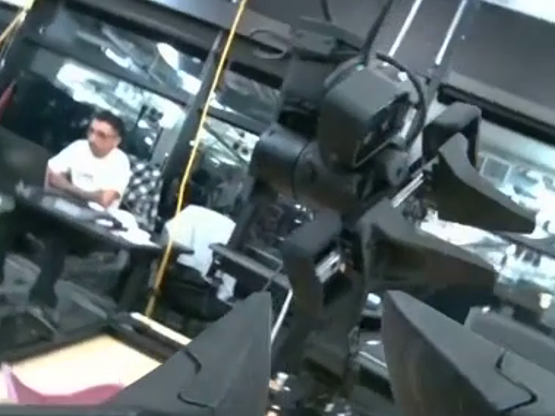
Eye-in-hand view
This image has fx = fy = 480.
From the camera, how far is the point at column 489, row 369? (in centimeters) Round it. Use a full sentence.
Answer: The estimated depth of the point at column 489, row 369 from the camera is 7 cm.
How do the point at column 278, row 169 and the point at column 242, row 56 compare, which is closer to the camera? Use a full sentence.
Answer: Comparing how far the point at column 278, row 169 and the point at column 242, row 56 are from the camera, the nearer is the point at column 278, row 169.
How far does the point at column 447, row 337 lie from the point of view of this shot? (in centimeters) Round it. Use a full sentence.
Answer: The point at column 447, row 337 is at a depth of 8 cm.
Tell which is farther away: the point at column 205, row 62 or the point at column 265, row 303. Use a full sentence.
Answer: In this photo, of the point at column 205, row 62 and the point at column 265, row 303, the more distant one is the point at column 205, row 62.
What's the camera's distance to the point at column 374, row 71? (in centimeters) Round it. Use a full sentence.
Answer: From the look of it, the point at column 374, row 71 is 32 cm from the camera.
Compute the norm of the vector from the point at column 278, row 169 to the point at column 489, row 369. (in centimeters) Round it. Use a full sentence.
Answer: The point at column 489, row 369 lies at a distance from the point at column 278, row 169 of about 31 cm.
